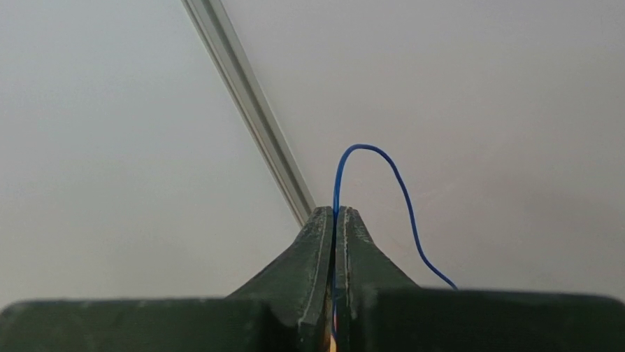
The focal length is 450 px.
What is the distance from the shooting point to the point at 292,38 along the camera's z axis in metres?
0.421

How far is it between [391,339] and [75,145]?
51.0 centimetres

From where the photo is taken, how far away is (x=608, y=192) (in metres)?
0.262

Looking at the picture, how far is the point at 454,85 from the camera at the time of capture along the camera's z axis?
0.302 metres

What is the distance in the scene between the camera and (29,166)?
457 millimetres

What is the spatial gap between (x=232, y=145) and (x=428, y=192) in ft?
0.922

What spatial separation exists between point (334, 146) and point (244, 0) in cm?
17.6

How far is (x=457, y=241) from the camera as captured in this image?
41.9 centimetres

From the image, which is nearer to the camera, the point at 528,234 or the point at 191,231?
the point at 528,234

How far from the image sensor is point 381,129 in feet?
1.314

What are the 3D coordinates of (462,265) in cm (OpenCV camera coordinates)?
(14.9, 8.9, 44.1)

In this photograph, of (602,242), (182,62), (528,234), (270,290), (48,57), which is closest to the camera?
(270,290)

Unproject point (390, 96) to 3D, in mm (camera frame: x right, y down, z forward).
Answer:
(63, -64, 361)

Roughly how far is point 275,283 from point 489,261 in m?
0.357

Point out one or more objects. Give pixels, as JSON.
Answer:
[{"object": "thin blue cable", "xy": [395, 170]}]

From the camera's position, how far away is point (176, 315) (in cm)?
3.4

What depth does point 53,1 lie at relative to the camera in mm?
419

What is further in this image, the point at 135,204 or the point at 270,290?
the point at 135,204
